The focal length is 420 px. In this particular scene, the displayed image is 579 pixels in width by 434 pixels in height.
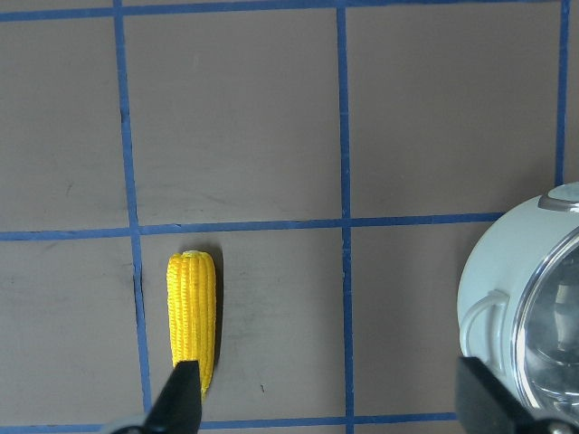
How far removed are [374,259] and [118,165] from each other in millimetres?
304

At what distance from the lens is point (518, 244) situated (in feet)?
1.25

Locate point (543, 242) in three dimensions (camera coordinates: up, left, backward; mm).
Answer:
(-22, -211, -353)

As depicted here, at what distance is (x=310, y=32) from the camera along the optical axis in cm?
44.8

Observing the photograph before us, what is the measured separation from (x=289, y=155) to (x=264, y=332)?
0.671 feet

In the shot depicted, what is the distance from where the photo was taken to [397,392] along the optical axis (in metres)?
0.49

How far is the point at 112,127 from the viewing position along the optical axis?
0.46 meters

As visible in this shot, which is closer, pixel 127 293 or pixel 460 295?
pixel 460 295

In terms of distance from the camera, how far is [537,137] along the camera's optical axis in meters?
0.46

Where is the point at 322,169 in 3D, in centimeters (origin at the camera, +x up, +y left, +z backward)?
(5.2, -3.2, -46.4)

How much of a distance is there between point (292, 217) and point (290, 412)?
0.23 m

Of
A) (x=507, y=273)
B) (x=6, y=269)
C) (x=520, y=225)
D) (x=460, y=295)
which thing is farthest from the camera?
(x=6, y=269)

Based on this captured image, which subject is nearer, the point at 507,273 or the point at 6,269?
the point at 507,273

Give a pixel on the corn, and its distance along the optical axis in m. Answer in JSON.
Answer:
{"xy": [193, 312], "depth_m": 0.436}

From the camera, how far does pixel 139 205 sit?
46.8 cm

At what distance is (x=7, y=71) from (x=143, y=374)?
370mm

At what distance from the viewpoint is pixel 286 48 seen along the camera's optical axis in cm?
44.9

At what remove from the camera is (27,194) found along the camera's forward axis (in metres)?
0.47
